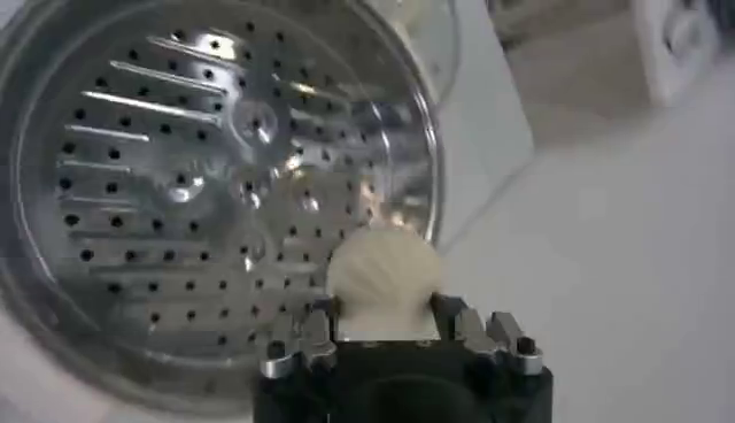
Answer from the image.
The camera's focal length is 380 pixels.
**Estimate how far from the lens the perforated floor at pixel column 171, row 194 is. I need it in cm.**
Depth: 27.3cm.

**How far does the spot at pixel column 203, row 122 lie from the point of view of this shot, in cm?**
About 28.1cm from the camera.

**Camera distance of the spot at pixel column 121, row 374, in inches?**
8.3in or so.

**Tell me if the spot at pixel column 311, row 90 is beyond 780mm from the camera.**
no

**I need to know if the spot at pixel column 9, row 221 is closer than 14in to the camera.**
yes

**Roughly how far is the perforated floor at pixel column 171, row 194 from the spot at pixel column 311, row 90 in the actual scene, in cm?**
It comes to 14.4cm.

